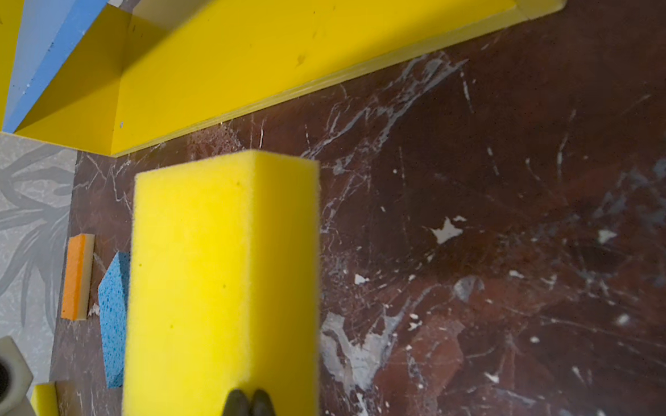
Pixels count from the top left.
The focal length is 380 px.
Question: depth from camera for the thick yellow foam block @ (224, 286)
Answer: 98 mm.

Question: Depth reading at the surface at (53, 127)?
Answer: 419 mm.

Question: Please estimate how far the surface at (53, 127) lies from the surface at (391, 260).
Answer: 454 mm.

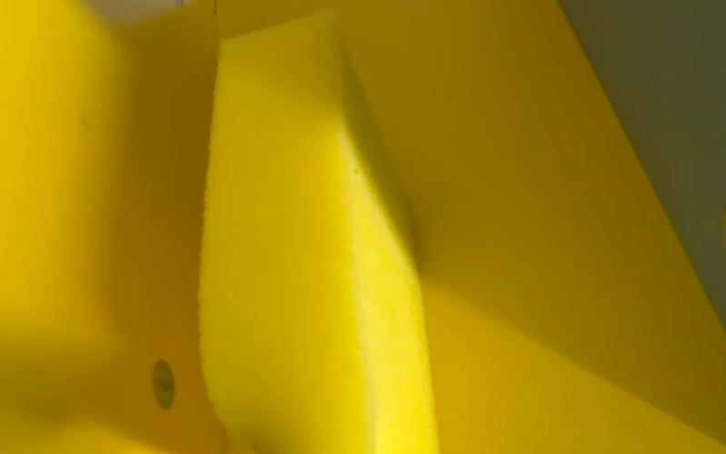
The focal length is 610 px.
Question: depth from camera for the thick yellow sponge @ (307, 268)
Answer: 90 mm.

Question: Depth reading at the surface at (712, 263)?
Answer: 136 mm.

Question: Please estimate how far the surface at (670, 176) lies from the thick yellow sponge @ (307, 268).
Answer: 94 mm.

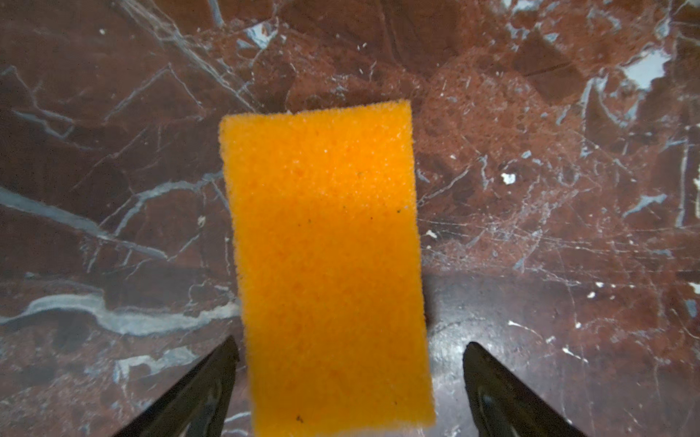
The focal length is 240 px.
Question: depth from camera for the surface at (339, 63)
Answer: 107 mm.

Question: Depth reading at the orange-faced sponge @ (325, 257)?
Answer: 89 mm.

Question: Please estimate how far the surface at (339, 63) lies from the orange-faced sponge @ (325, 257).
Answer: 78 mm.

